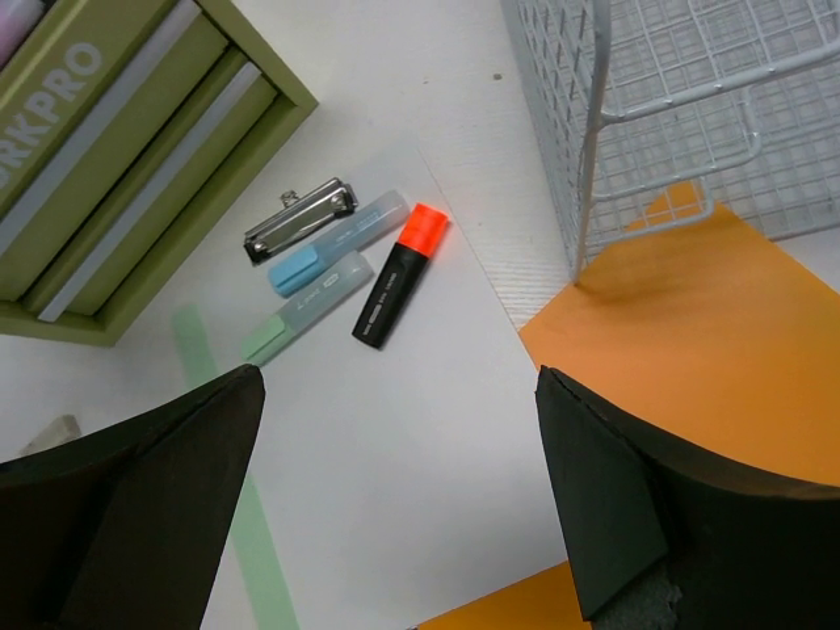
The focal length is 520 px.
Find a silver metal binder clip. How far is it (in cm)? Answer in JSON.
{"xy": [299, 218], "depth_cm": 39.9}
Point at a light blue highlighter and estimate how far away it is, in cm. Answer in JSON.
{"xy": [335, 248], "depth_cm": 37.6}
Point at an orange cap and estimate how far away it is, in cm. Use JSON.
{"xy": [424, 230], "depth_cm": 35.8}
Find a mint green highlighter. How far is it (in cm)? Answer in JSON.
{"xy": [309, 309], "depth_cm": 37.4}
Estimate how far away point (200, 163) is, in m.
0.39
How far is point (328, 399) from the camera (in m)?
0.37
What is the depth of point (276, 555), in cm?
36.1
